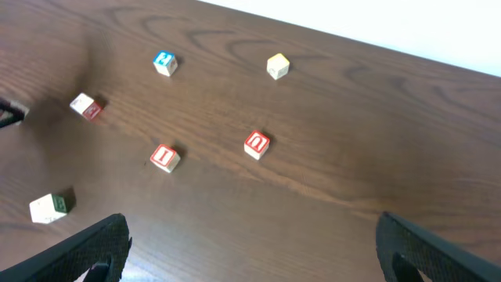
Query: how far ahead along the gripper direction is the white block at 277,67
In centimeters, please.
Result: About 40.4 centimeters.
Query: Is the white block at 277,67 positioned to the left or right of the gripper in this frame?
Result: I'm going with right.
